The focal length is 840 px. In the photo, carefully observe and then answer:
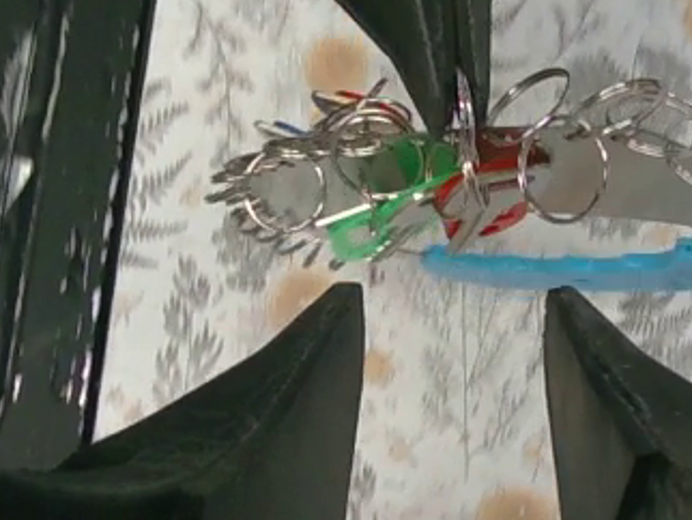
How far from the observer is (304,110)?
51.3cm

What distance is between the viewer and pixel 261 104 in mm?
515

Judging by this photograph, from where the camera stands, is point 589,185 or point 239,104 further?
point 239,104

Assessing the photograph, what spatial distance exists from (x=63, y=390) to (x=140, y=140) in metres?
0.148

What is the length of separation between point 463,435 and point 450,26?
34.6cm

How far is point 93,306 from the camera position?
50.0 centimetres

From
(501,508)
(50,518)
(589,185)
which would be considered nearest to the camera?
(50,518)

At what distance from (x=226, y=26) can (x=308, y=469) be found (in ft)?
1.524

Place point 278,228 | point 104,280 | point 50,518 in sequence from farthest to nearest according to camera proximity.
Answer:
point 104,280
point 278,228
point 50,518

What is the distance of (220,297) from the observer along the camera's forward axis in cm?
49.8

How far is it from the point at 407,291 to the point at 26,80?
0.850 feet

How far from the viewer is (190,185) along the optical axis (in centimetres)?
50.9

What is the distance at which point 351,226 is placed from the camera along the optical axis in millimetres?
201

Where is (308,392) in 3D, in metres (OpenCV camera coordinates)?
(-0.004, 0.015, 0.099)

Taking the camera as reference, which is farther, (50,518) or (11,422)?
(11,422)

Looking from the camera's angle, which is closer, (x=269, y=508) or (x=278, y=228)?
(x=269, y=508)

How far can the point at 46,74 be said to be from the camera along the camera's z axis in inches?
20.57

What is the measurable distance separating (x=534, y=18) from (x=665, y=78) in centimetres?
9.2

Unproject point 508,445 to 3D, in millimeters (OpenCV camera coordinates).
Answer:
(93, 105, 478)

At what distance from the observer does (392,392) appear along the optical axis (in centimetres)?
48.5

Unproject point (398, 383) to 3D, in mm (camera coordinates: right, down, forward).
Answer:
(31, 70, 486)

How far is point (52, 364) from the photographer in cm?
49.6

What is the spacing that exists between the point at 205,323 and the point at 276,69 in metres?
0.158
